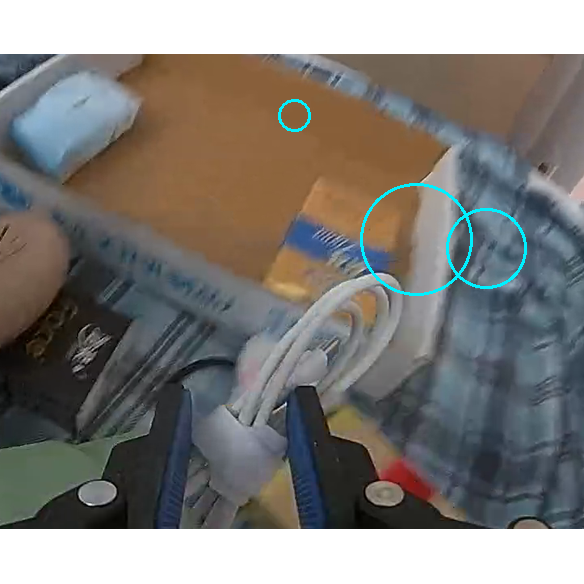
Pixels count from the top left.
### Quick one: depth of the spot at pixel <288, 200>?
About 0.29 m.

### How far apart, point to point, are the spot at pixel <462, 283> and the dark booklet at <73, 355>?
About 0.22 m.

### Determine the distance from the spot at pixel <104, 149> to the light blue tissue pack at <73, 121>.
About 0.04 m.

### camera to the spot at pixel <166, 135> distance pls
About 0.29 m.

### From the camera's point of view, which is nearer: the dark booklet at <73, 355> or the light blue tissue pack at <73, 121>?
The dark booklet.

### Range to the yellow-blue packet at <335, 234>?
About 0.25 m.

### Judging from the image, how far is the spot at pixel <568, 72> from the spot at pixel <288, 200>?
About 1.48 m.

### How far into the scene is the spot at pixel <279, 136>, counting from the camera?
About 0.32 m.

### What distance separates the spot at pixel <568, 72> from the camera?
About 1.29 m.

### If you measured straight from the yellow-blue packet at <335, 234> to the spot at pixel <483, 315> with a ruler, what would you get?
About 0.10 m.

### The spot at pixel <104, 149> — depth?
About 0.27 m.

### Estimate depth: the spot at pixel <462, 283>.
About 0.29 m.

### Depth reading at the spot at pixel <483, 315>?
About 0.28 m.

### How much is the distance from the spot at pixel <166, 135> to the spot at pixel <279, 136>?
About 0.08 m.

